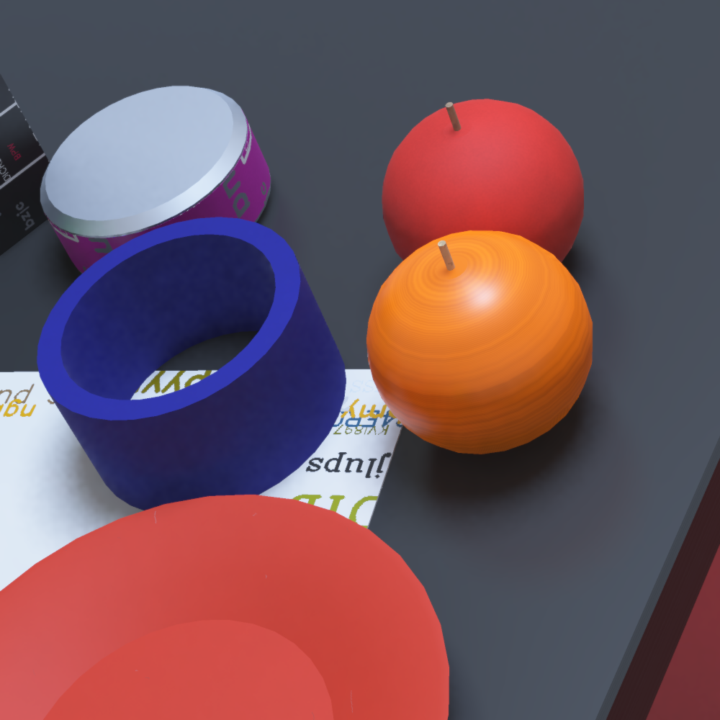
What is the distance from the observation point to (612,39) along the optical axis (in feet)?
2.390

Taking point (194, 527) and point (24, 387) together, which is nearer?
point (194, 527)

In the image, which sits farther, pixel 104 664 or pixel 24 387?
pixel 24 387

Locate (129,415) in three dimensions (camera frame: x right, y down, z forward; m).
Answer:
(-0.072, 0.018, 0.589)

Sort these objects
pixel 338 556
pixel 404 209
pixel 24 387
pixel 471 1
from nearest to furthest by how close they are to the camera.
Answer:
pixel 338 556 → pixel 404 209 → pixel 24 387 → pixel 471 1

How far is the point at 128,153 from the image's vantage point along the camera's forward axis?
2.346 ft

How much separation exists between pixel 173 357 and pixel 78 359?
0.050m

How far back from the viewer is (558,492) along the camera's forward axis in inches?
22.74

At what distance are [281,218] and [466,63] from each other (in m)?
0.102

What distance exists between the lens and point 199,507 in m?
0.595

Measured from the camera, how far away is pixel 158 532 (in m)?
0.596

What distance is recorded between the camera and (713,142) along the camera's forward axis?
66.8cm

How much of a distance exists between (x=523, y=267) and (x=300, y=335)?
82 millimetres

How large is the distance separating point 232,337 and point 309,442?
0.244 ft

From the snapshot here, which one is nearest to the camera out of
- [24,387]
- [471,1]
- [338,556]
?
[338,556]

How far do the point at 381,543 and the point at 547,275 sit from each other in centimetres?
9.5

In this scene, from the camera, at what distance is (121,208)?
69.2 centimetres

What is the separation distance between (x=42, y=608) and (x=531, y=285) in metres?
0.184

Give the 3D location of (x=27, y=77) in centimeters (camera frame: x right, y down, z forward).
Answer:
(-15.0, -12.7, 84.6)

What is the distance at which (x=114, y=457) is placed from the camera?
0.608 meters

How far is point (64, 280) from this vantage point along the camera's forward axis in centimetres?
73.2

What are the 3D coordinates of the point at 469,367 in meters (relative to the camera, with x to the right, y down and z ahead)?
(0.032, 0.002, 0.553)
